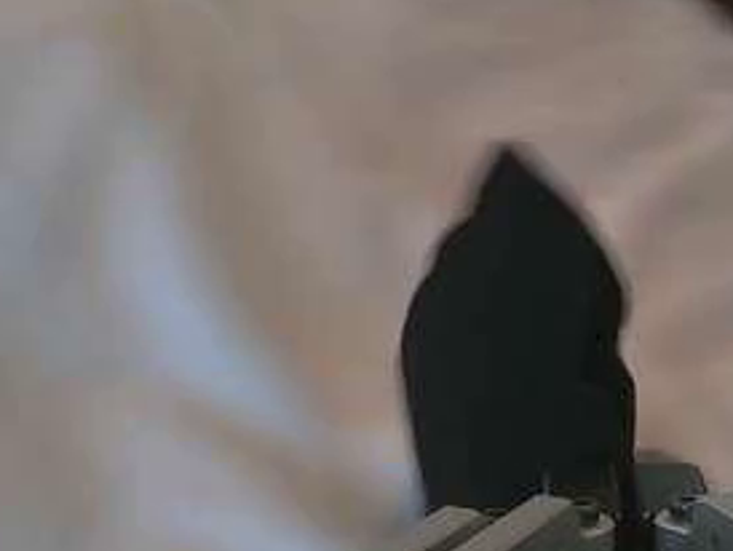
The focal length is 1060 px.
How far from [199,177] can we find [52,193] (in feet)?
0.18

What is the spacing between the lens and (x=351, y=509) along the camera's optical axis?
12.16 inches

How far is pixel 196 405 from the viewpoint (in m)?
0.30

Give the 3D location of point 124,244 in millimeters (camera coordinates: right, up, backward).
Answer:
(-68, 9, -323)

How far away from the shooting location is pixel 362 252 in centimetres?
41.5

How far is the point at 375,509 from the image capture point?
12.38 inches

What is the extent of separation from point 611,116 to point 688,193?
0.269 ft

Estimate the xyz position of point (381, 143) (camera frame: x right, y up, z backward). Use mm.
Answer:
(8, 61, -490)

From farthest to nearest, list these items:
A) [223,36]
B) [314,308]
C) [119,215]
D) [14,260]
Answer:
[223,36], [314,308], [119,215], [14,260]

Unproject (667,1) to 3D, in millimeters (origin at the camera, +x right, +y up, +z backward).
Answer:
(385, 353, -1308)

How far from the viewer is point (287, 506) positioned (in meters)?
0.29

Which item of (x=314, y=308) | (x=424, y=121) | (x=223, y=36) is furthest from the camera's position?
(x=424, y=121)

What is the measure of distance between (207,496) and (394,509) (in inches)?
2.37

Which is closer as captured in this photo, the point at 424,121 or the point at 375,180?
the point at 375,180

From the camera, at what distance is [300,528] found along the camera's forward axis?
29.3 cm

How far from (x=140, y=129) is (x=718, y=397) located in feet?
0.95

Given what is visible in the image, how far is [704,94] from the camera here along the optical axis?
1.01 metres

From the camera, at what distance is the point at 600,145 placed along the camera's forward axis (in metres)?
0.68

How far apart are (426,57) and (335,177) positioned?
189 mm

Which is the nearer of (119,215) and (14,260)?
(14,260)

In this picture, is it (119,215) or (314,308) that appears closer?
(119,215)

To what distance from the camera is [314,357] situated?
353mm

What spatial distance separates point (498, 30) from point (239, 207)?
0.39 meters
